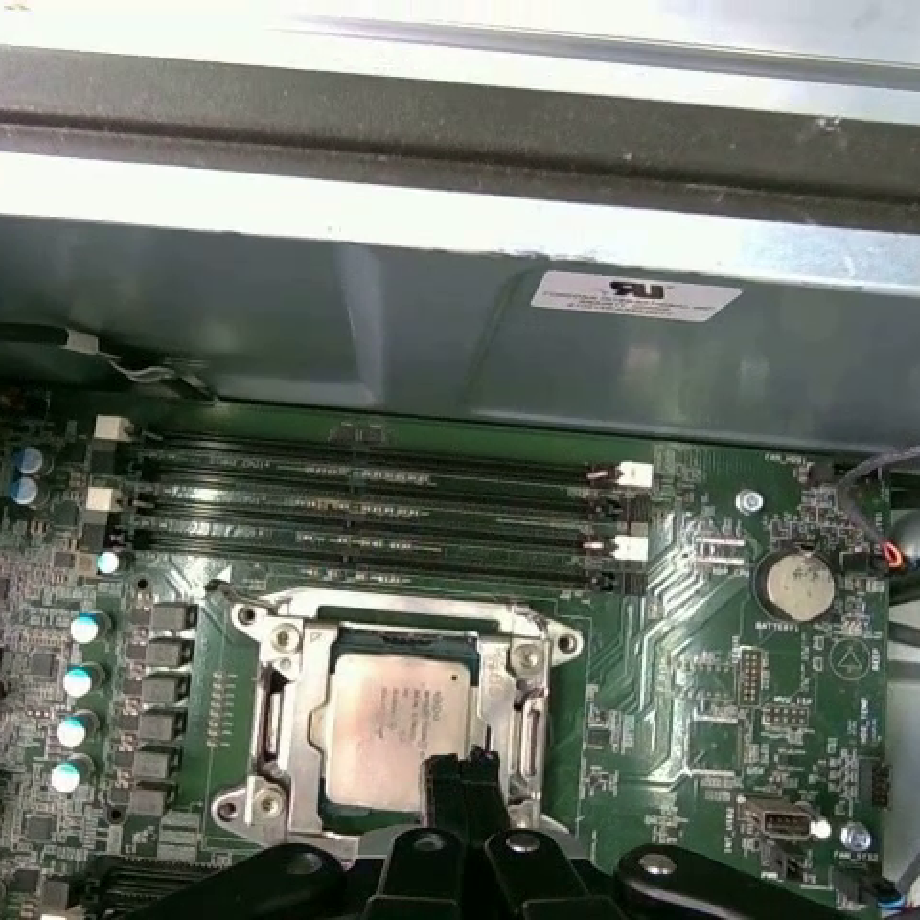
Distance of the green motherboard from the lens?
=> approximately 22.2 centimetres
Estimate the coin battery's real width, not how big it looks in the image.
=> approximately 2.3 centimetres
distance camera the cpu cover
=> approximately 21.5 centimetres
